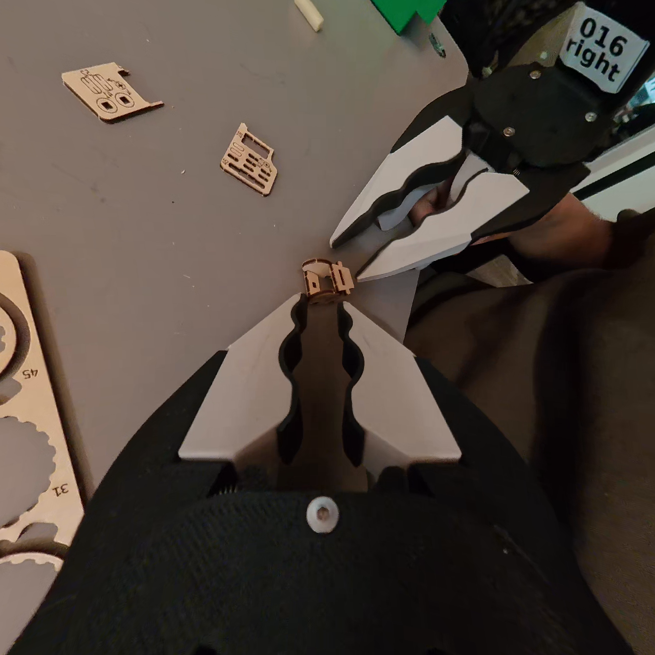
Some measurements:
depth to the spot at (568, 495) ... 13.8 centimeters
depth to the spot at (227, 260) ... 13.9 centimeters
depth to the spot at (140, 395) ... 10.7 centimeters
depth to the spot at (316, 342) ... 15.6 centimeters
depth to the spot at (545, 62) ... 296.8 centimeters
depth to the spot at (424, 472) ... 6.2 centimeters
